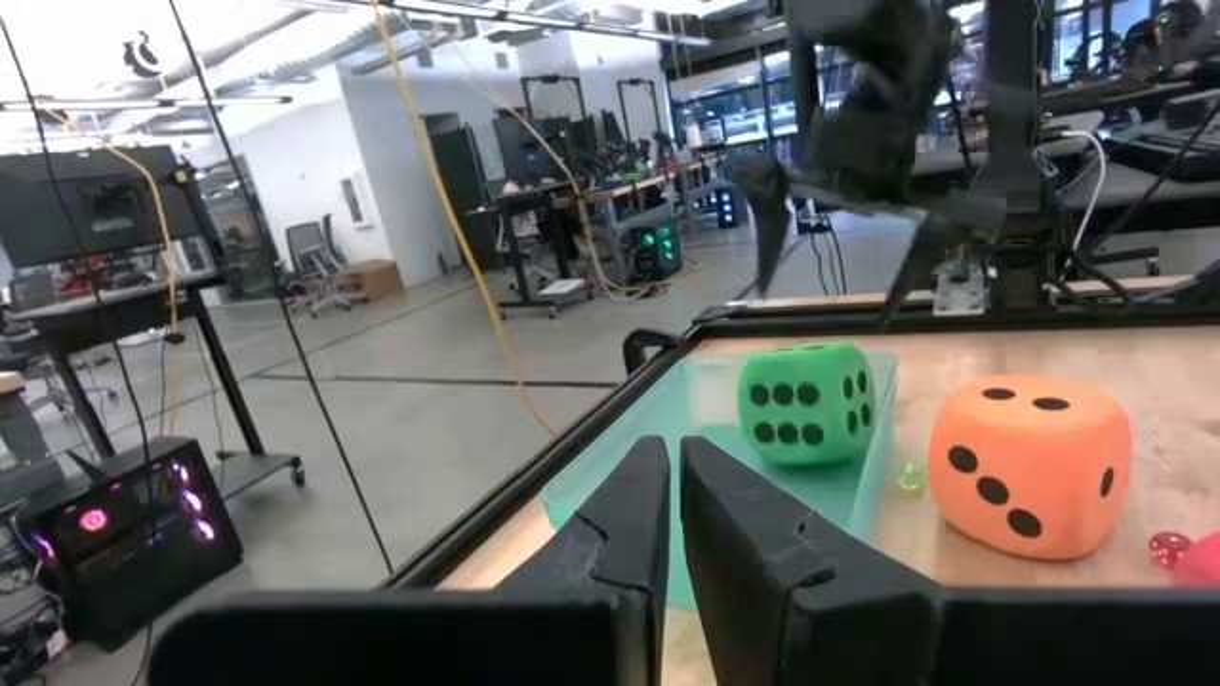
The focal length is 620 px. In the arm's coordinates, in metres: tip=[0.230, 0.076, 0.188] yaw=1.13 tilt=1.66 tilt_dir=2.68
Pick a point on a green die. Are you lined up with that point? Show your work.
Green die: pixel (811, 399)
Spot straight below the gripper: below the picture
Error right in the picture ≈ 0.112 m
Error up in the picture ≈ 0.324 m
Picture right, in the arm's axes = (cos(yaw), sin(yaw)) = (cos(1.13), sin(1.13)) = (0.427, 0.904)
Picture up, in the arm's axes = (-sin(yaw), cos(yaw)) = (-0.904, 0.427)
Move = error right · picture right + error up · picture up = 0.112 · (0.427, 0.904) + 0.324 · (-0.904, 0.427) = (-0.245, 0.240) m
New position = tip + move = (0.230, 0.076) + (-0.245, 0.240) = (-0.015, 0.316) m
Distance to move = √((-0.245)² + 0.240²) = 0.343 m
Lined up (within 0.02 m)? 0.343 ≥ 0.02, so no
